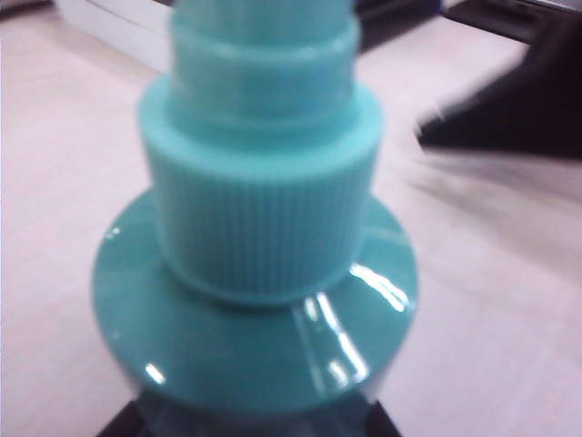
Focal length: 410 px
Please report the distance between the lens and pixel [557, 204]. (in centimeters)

21.4cm

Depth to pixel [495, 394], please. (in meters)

0.138m

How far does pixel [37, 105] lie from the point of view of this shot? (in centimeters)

24.1cm

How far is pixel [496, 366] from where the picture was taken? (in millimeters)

145mm

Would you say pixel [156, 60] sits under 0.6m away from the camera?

yes

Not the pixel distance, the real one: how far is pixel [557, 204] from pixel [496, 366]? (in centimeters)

11.1cm

